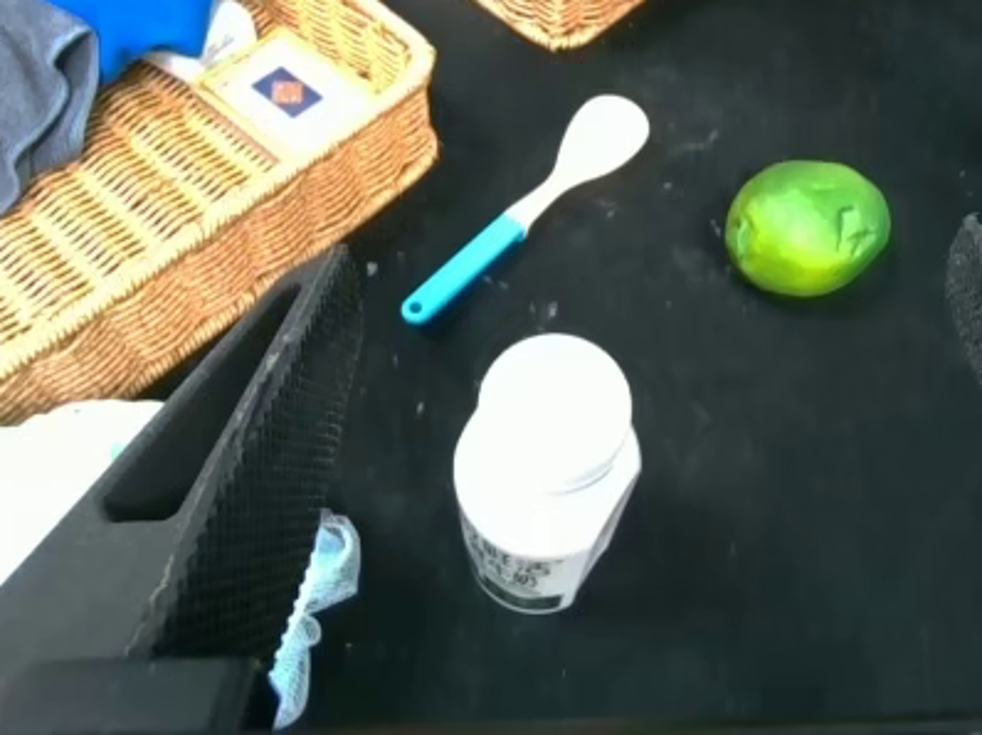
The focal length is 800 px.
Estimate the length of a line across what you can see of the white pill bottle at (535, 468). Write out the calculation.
Actual size ≈ 5.3 cm
Endpoints: (459, 437), (626, 505)
Apparent size = √((626 - 459)² + (505 - 437)²) = 180 px
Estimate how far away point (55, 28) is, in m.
0.378
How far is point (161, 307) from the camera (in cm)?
32.8
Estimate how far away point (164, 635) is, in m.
0.067
